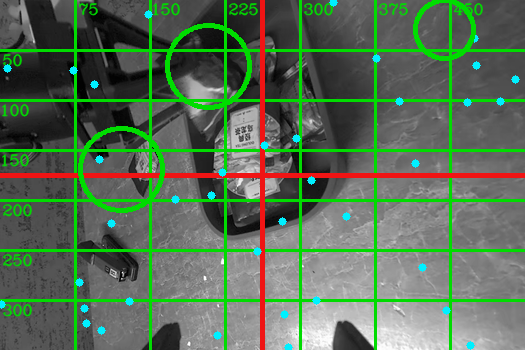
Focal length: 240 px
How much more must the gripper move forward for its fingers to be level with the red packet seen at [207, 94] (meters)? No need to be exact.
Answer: Roughly 0.17 m.
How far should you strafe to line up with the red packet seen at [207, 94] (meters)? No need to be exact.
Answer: Left: 0.04 m.
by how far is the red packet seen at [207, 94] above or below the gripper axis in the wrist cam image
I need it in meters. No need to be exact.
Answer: Up: 0.07 m.
